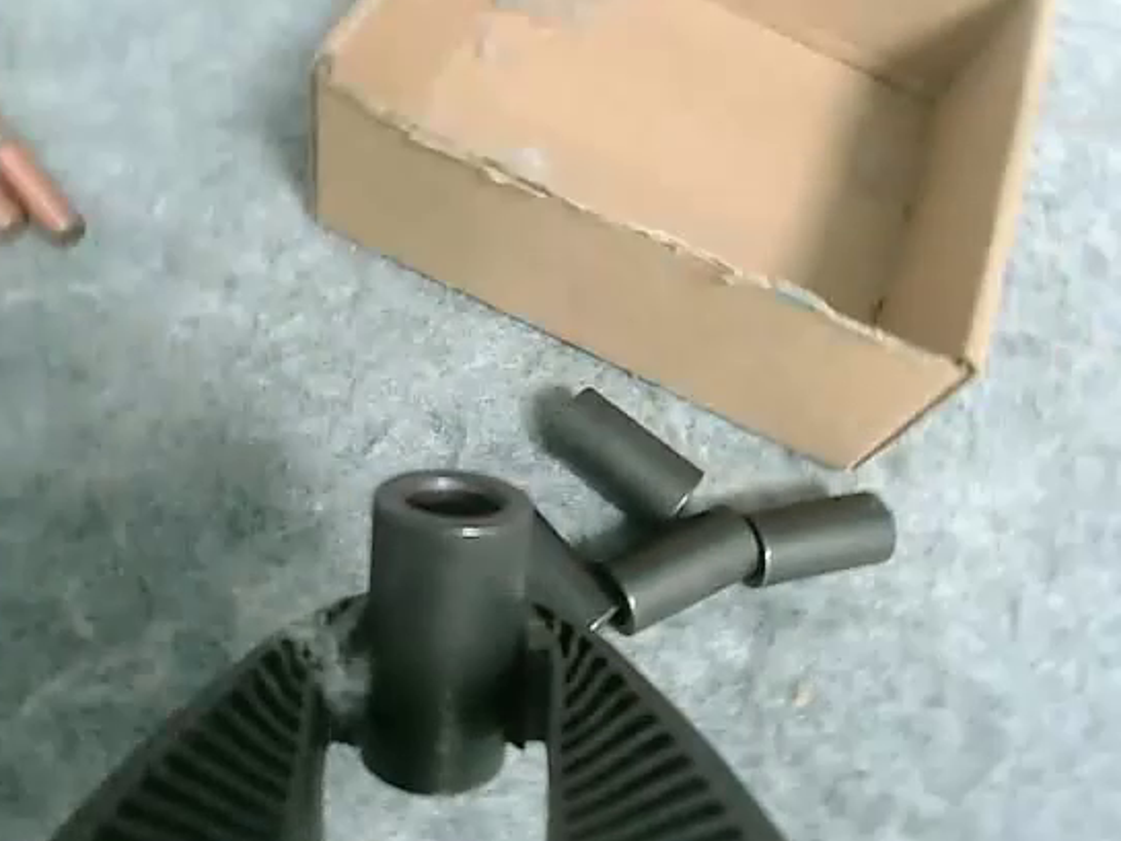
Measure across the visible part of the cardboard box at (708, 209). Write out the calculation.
Actual size ~ 16.6 cm
Edges: (315, 209), (1015, 209)
Size in pixels = 1015 - 315 = 700 px
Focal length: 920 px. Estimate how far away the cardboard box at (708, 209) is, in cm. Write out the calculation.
Distance from the camera = focal length * actual size / size in pixels = 920 * 16.6 / 700 = 21.8 cm
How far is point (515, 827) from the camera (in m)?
0.184
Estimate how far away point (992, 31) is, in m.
0.278
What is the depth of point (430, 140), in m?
0.196
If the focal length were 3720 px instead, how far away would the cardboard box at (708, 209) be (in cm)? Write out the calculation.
Distance from the camera = focal length * actual size / size in pixels = 3720 * 16.6 / 700 = 88.2 cm
